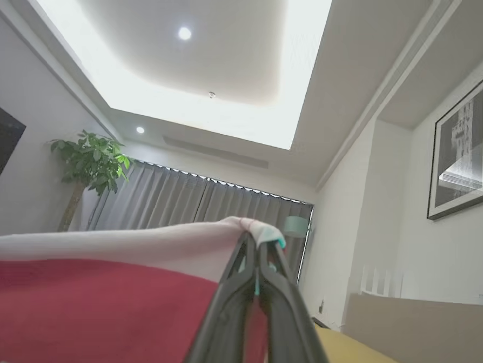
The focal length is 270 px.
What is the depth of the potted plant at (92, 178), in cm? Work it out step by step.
Actual span ≈ 69.8 cm
Edges: (63, 181), (125, 175)
Span in pixels = √((125 − 63)² + (181 − 175)²) = 62 px
Depth = focal length × actual span ÷ span in pixels = 270 × 69.8 ÷ 62 = 304.0 cm
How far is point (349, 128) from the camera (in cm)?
253.5
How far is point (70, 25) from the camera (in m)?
2.308
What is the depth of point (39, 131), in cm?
260.8
